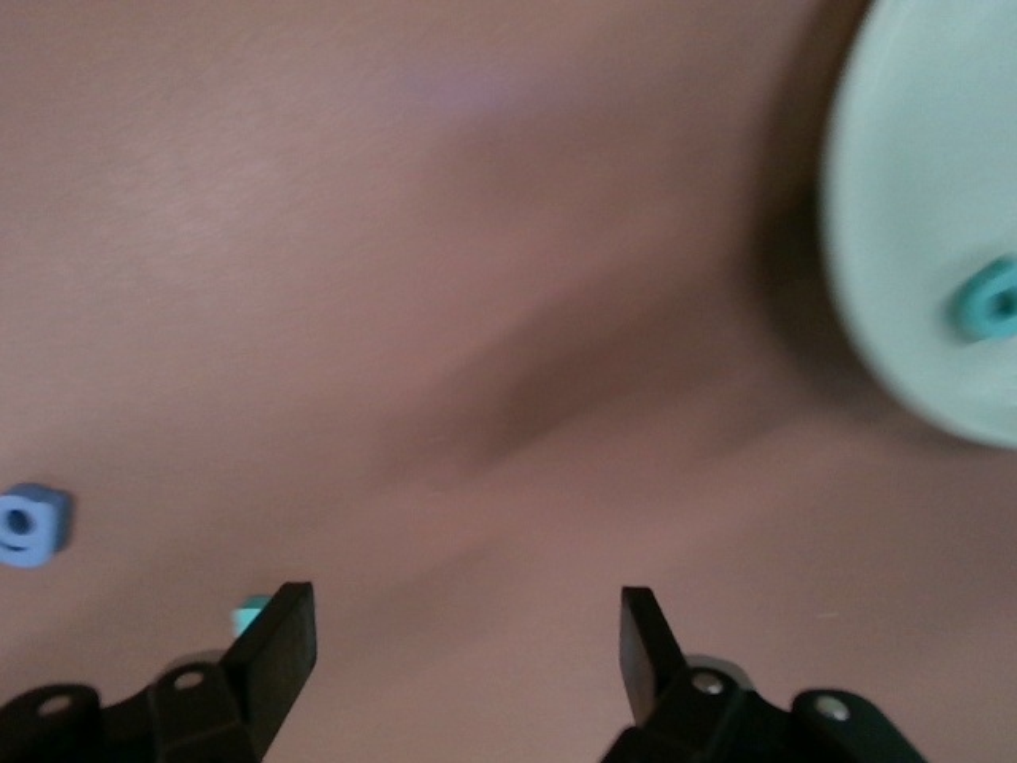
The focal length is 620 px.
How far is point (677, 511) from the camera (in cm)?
24.4
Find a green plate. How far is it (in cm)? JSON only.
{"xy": [914, 207], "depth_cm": 19.8}
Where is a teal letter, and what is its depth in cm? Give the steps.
Location: (989, 299)
Edges: (982, 269), (982, 340)
Apparent size = 340 - 269 = 71 px
Actual size ≈ 2.4 cm
Distance from the camera = focal length * actual size / apparent size = 620 * 2.4 / 71 = 21.0 cm
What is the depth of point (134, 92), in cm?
18.5
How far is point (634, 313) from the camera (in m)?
0.214
